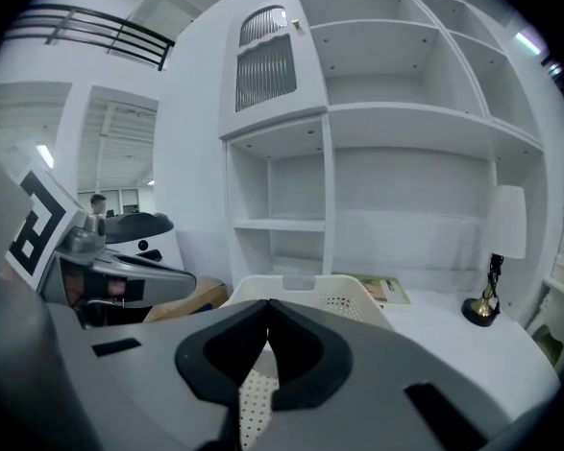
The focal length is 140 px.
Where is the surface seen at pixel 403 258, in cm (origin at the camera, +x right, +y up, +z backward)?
(44.7, -11.8, -44.6)

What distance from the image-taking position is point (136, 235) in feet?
1.683

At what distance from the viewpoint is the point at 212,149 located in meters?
0.732

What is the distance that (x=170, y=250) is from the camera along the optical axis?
27.14 inches

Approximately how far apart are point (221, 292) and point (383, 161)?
2.989 ft

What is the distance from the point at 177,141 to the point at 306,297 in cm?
132.2

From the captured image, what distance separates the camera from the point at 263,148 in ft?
1.411

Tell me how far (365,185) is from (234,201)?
0.443 m

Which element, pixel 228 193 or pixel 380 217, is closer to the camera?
pixel 228 193

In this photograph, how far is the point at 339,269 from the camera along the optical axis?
548 mm

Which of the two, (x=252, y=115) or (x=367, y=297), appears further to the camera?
(x=252, y=115)

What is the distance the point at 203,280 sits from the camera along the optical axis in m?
0.705

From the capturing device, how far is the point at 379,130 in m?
0.309

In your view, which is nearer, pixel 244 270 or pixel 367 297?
pixel 367 297

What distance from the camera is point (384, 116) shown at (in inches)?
9.62

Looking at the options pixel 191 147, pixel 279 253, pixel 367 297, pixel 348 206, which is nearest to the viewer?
pixel 367 297

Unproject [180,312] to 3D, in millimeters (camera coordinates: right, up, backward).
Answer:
(-418, -360, -464)

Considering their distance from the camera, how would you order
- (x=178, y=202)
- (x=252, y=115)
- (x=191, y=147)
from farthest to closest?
(x=178, y=202), (x=191, y=147), (x=252, y=115)

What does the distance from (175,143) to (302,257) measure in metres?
1.246

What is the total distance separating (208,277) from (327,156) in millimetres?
815

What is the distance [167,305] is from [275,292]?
1.699ft

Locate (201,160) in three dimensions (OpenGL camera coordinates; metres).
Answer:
(-0.494, 0.407, -0.785)

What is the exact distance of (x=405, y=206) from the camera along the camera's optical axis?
1.393 feet
